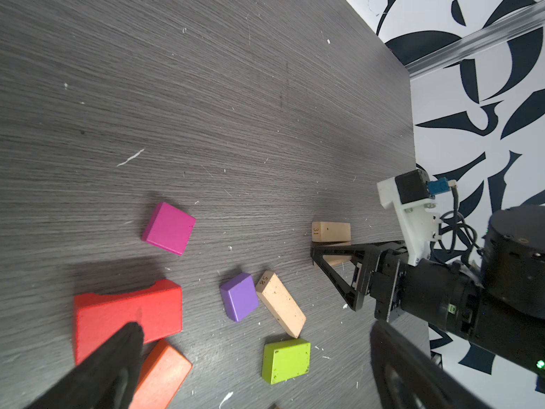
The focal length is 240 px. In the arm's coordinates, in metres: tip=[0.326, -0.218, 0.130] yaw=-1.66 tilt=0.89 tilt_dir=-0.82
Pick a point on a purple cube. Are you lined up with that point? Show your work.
Purple cube: pixel (239, 294)
Spot straight below the gripper: (169, 297)
Offset right in the picture ≈ 0.071 m
Offset up in the picture ≈ -0.011 m
Picture right, in the arm's axes = (cos(yaw), sin(yaw)) = (cos(-1.66), sin(-1.66)) = (-0.089, -0.996)
Picture up, in the arm's axes = (-sin(yaw), cos(yaw)) = (0.996, -0.089)
Move = offset right × picture right + offset up × picture up = 0.071 × (-0.089, -0.996) + (-0.011) × (0.996, -0.089) = (-0.017, -0.070) m
Target = tip + move = (0.326, -0.218) + (-0.017, -0.070) = (0.309, -0.288) m
Length of the move = √((-0.017)² + (-0.070)²) = 0.072 m
Lined up (within 0.02 m)? 0.072 ≥ 0.02, so no
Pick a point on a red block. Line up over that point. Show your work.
Red block: pixel (152, 306)
Spot straight below the gripper: (169, 297)
Offset right in the picture ≈ -0.010 m
Offset up in the picture ≈ -0.004 m
Picture right, in the arm's axes = (cos(yaw), sin(yaw)) = (cos(-1.66), sin(-1.66)) = (-0.089, -0.996)
Picture up, in the arm's axes = (-sin(yaw), cos(yaw)) = (0.996, -0.089)
Move = offset right × picture right + offset up × picture up = -0.010 × (-0.089, -0.996) + (-0.004) × (0.996, -0.089) = (-0.003, 0.010) m
Target = tip + move = (0.326, -0.218) + (-0.003, 0.010) = (0.323, -0.208) m
Length of the move = √((-0.003)² + 0.010²) = 0.010 m
Lined up before moving (within 0.02 m)? 0.010 < 0.02, so yes
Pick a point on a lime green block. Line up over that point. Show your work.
Lime green block: pixel (286, 355)
Spot straight below the gripper: (169, 297)
Offset right in the picture ≈ 0.134 m
Offset up in the picture ≈ -0.076 m
Picture right, in the arm's axes = (cos(yaw), sin(yaw)) = (cos(-1.66), sin(-1.66)) = (-0.089, -0.996)
Picture up, in the arm's axes = (-sin(yaw), cos(yaw)) = (0.996, -0.089)
Move = offset right × picture right + offset up × picture up = 0.134 × (-0.089, -0.996) + (-0.076) × (0.996, -0.089) = (-0.088, -0.127) m
Target = tip + move = (0.326, -0.218) + (-0.088, -0.127) = (0.238, -0.345) m
Length of the move = √((-0.088)² + (-0.127)²) = 0.155 m
Lined up before moving (within 0.02 m)? 0.155 ≥ 0.02, so no
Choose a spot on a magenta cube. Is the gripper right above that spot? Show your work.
Magenta cube: pixel (171, 223)
Spot straight below the gripper: (169, 297)
Offset right in the picture ≈ 0.005 m
Offset up in the picture ≈ 0.048 m
Picture right, in the arm's axes = (cos(yaw), sin(yaw)) = (cos(-1.66), sin(-1.66)) = (-0.089, -0.996)
Picture up, in the arm's axes = (-sin(yaw), cos(yaw)) = (0.996, -0.089)
Move = offset right × picture right + offset up × picture up = 0.005 × (-0.089, -0.996) + 0.048 × (0.996, -0.089) = (0.047, -0.009) m
Target = tip + move = (0.326, -0.218) + (0.047, -0.009) = (0.373, -0.227) m
Length of the move = √(0.047² + (-0.009)²) = 0.048 m
Lined up (within 0.02 m)? 0.048 ≥ 0.02, so no
